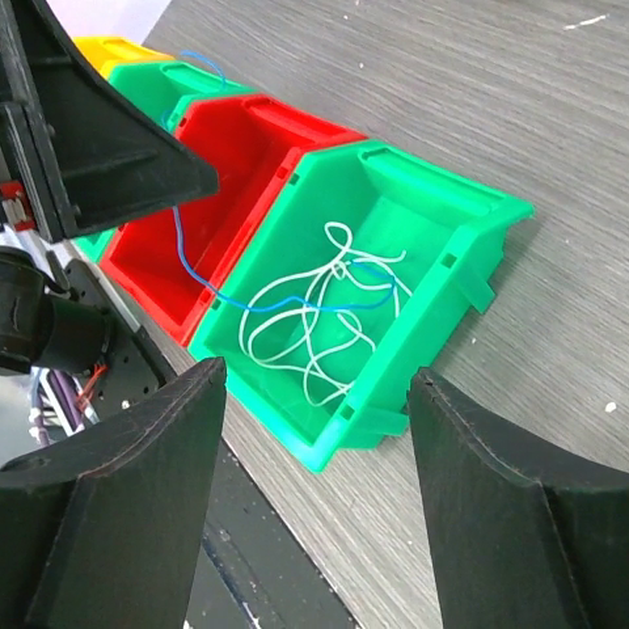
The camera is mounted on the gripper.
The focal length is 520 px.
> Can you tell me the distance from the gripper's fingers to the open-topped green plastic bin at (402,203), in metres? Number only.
0.223
